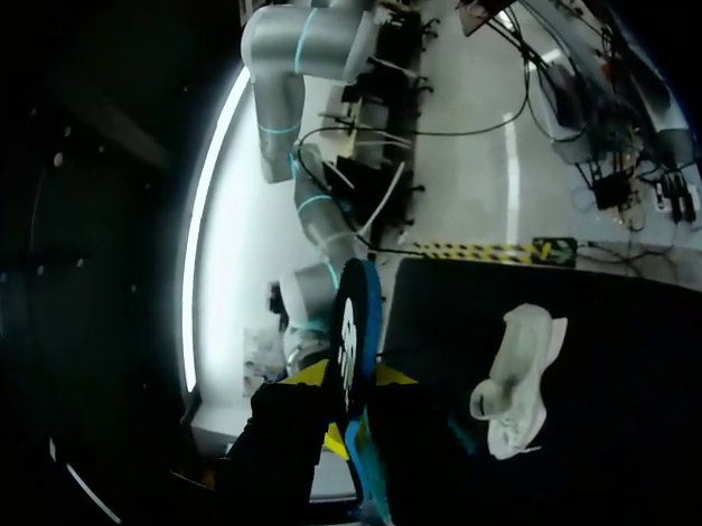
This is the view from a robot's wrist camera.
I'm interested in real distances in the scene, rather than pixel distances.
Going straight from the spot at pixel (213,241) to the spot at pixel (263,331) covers 4.7 feet.
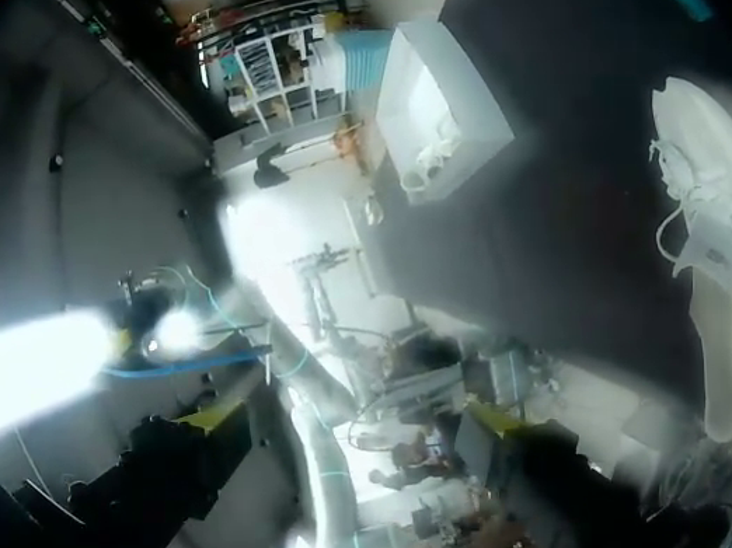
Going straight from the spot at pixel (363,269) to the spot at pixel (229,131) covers 12.3 feet.
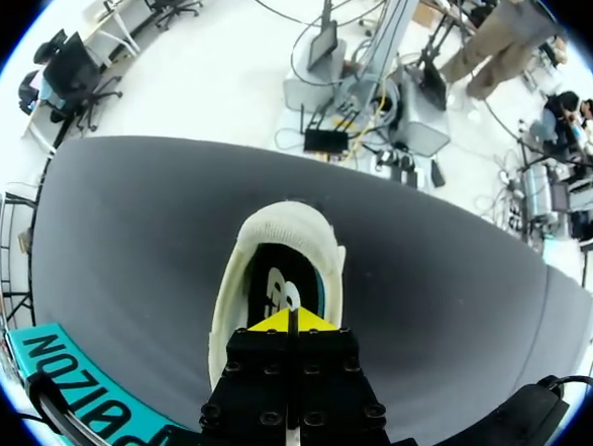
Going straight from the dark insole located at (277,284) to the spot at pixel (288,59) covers 5.1 feet.
